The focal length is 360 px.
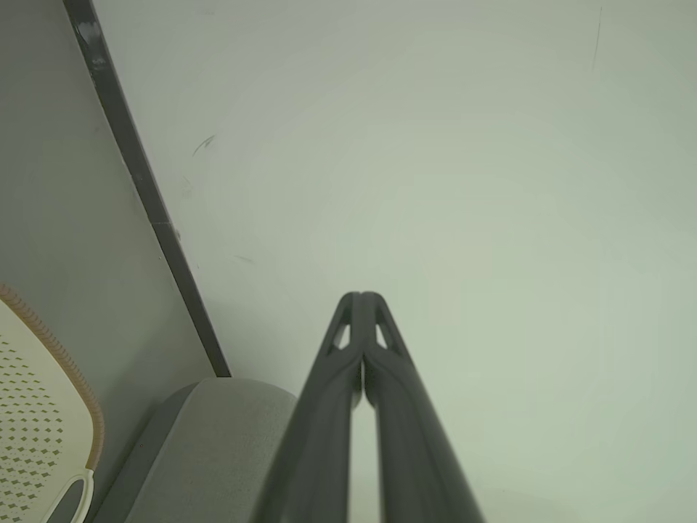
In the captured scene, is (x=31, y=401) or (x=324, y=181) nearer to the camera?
(x=31, y=401)

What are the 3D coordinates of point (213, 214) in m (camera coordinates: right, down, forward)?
(-0.293, -0.101, 0.784)

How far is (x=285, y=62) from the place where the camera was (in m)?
0.654

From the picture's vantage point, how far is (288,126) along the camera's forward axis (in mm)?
700

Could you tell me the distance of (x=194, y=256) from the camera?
2.725 ft

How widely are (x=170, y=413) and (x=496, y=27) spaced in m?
0.898

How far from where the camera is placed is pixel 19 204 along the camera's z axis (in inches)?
22.06

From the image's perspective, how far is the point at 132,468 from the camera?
2.110 feet

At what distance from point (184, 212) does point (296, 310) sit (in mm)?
336

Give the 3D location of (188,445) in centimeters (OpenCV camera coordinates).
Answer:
(-30.7, 35.3, 66.4)

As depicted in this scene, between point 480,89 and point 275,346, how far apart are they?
0.744 meters

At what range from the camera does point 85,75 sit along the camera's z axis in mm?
691

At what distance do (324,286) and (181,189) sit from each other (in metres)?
0.371

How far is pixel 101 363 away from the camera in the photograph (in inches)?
26.62

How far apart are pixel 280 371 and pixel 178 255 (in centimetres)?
40.1

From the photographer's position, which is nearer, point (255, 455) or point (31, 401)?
point (31, 401)

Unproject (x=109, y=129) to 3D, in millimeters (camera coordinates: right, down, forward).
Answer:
(-496, -273, 748)

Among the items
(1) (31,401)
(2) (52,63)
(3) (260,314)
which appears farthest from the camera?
(3) (260,314)

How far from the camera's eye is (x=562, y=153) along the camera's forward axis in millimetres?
574

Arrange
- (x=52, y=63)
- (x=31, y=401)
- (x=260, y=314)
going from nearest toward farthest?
(x=31, y=401), (x=52, y=63), (x=260, y=314)

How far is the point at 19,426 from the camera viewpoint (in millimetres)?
397

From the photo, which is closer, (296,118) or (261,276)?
(296,118)

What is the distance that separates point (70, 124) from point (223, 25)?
13.30 inches
